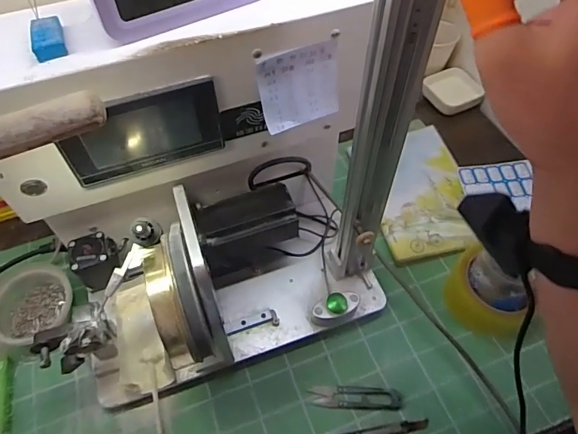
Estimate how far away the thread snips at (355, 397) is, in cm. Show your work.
Opposite edges: (308, 397), (402, 398)
True size ≈ 10.4 cm
Size in pixels = √((402 - 308)² + (398 - 397)²) = 94 px
Focal length ≈ 450 px
Distance = focal length × true size / size in pixels = 450 × 10.4 / 94 = 49.8 cm
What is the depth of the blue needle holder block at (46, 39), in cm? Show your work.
Opposite edges: (42, 17), (52, 59)
True size ≈ 3.3 cm
Size in pixels = √((52 - 42)² + (59 - 17)²) = 43 px
Distance = focal length × true size / size in pixels = 450 × 3.3 / 43 = 34.5 cm
